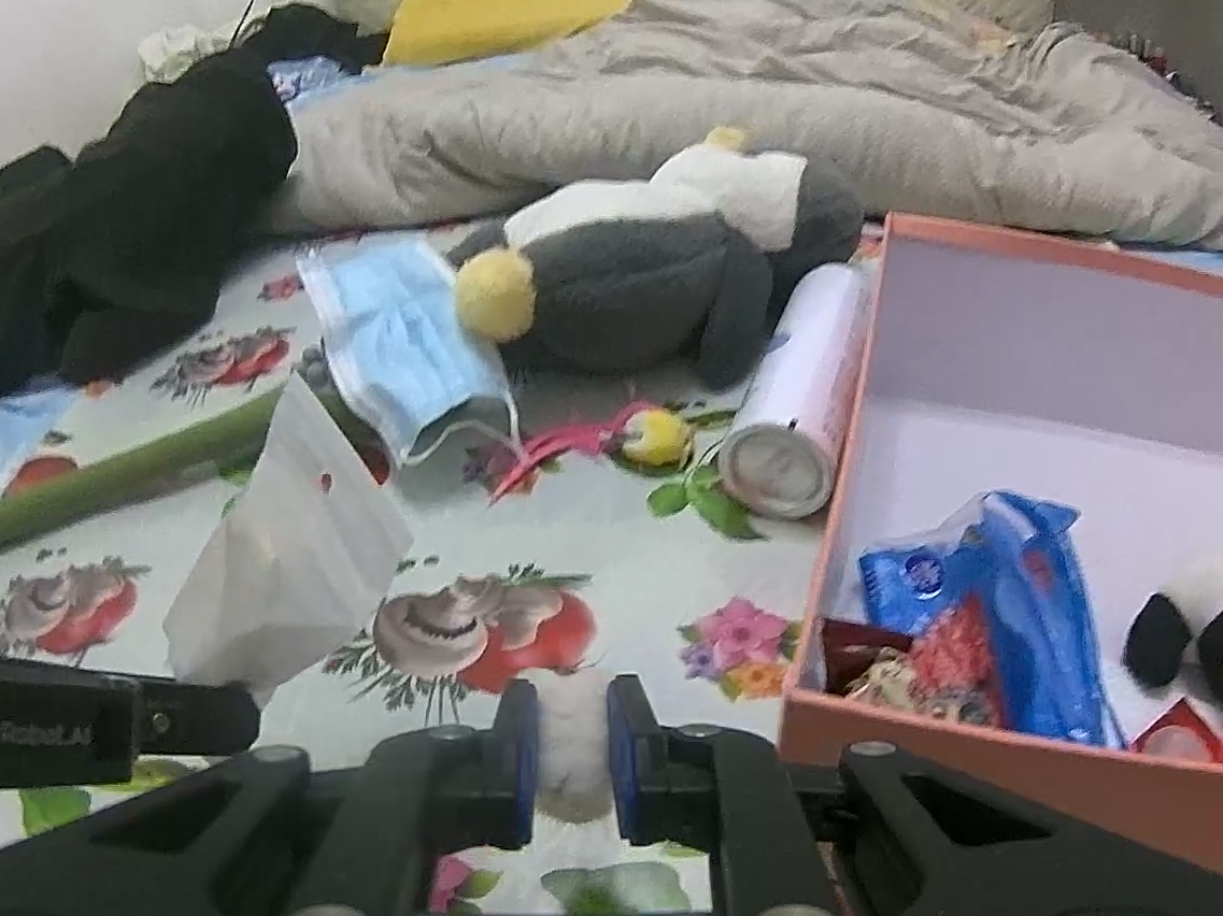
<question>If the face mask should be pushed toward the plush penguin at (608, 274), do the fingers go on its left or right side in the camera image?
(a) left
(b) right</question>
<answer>a</answer>
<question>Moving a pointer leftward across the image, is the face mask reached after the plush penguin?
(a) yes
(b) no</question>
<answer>a</answer>
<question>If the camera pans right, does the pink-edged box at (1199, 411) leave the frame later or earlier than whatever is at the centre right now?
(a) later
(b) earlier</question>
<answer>a</answer>
